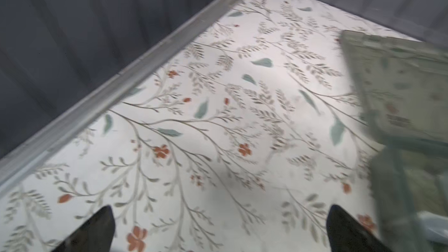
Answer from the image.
Input: Left or right: where is the blurred lid @ column 430, row 89 relative to the jaws?
Output: Right.
